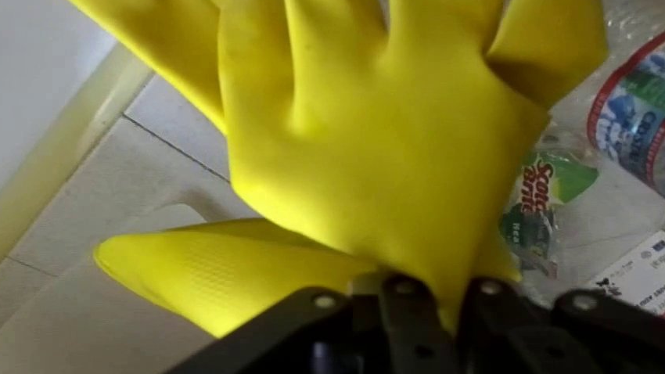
* **distance from camera to the spot at (235, 367):** 3.8 inches
* **camera range to the spot at (152, 109):** 11.9 inches
* **distance camera to the spot at (300, 195):** 5.9 inches
* **the spot at (425, 134) depth from viewpoint:** 5.9 inches
* **the spot at (420, 167) camera range:** 5.8 inches
* **measured distance the spot at (425, 134) to the spot at (300, 195):** 1.4 inches
* **range to the spot at (175, 114):** 12.1 inches
